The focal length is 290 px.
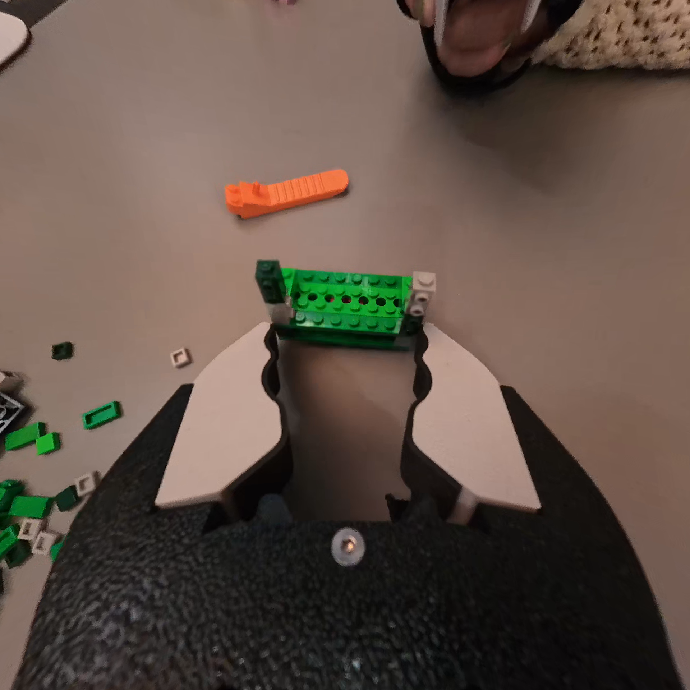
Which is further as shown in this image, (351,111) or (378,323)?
(351,111)

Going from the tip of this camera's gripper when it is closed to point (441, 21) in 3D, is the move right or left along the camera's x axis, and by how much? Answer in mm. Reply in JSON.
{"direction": "right", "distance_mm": 41}

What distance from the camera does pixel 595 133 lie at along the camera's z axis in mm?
183

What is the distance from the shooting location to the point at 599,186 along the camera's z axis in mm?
172

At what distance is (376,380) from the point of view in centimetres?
14.4

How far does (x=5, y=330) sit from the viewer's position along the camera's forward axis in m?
0.159

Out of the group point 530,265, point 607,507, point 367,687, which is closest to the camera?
point 367,687

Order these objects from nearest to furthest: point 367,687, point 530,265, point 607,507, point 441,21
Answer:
point 367,687
point 607,507
point 441,21
point 530,265

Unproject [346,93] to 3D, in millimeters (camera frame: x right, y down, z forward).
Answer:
(1, -177, 204)

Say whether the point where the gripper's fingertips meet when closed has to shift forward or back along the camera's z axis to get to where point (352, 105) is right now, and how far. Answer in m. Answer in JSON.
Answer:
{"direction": "forward", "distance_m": 0.057}

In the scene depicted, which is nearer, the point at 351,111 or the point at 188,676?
the point at 188,676

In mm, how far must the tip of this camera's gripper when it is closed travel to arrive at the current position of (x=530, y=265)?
108

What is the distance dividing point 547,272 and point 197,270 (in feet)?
0.641

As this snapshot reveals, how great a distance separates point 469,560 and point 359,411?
3.66 inches

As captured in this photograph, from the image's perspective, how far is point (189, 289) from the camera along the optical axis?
0.163 metres

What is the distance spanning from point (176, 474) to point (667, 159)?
29.3 centimetres

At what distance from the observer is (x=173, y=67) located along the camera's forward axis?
22.0 centimetres

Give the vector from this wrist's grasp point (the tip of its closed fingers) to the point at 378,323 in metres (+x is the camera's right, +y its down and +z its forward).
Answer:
(0.014, 0.000, -0.014)

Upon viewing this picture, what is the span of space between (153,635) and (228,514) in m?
0.024

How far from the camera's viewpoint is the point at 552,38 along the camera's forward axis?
17.8 cm

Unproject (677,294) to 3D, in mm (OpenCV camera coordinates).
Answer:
(172, -26, 150)

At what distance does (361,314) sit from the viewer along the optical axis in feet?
0.430

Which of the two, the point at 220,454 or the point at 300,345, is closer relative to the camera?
the point at 220,454

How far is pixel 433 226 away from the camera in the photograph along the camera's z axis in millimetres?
169

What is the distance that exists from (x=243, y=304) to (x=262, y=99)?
6.28 inches

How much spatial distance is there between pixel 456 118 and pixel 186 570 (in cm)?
25.8

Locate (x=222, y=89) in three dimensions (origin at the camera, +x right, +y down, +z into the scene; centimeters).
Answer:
(-8.9, -18.5, 21.0)
